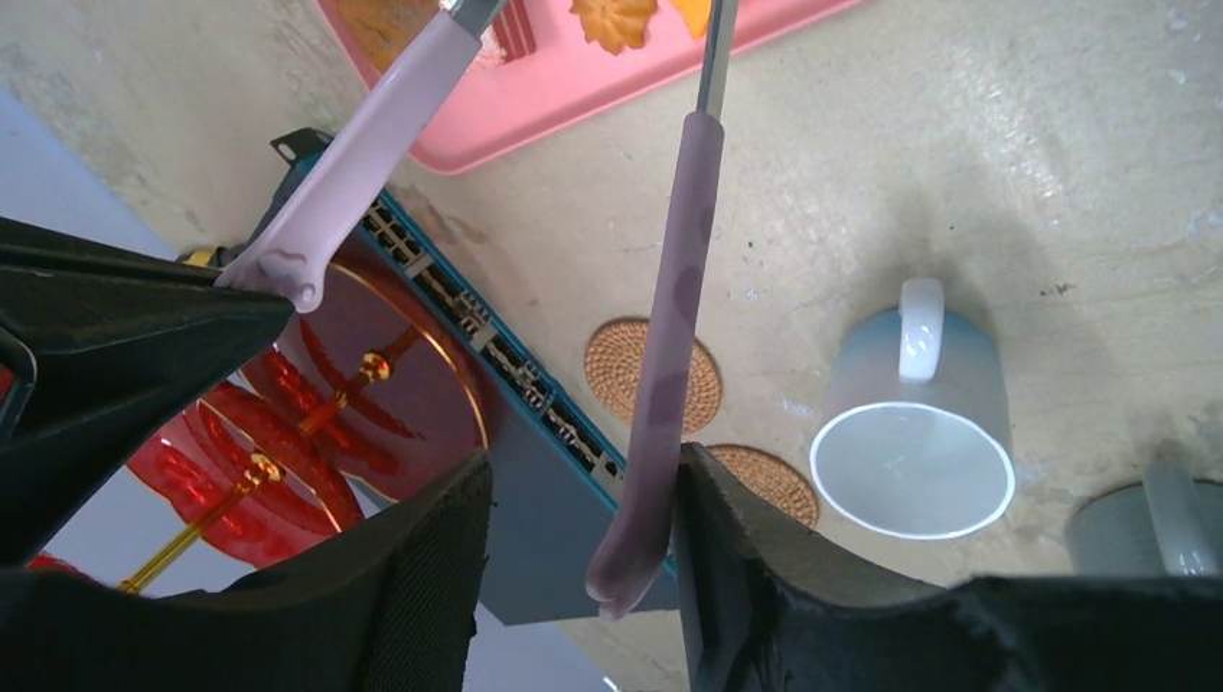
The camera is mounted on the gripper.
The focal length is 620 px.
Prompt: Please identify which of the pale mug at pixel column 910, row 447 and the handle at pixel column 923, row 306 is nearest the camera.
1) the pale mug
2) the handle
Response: 2

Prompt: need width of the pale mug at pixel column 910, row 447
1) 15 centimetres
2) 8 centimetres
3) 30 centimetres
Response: 2

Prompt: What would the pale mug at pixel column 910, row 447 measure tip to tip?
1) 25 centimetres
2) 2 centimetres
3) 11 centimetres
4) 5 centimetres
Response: 3

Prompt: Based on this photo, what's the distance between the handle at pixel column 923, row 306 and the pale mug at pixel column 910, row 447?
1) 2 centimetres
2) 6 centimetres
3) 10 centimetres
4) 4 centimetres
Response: 3

